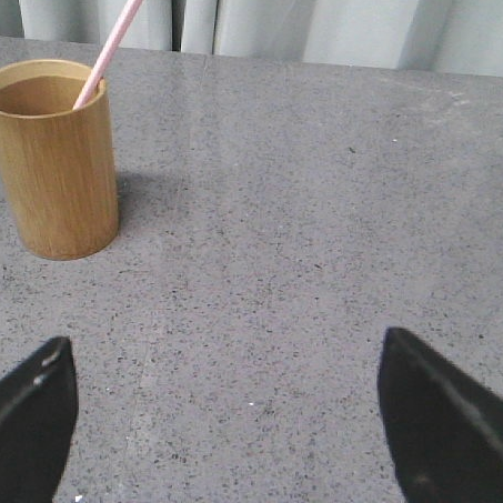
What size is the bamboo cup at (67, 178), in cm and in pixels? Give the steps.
Real span ≈ 14.6 cm
Endpoints: (31, 60), (91, 253)
Apparent span = √((91 − 31)² + (253 − 60)²) = 202 px
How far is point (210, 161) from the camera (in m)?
0.53
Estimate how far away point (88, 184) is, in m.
0.38
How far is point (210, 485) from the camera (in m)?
0.30
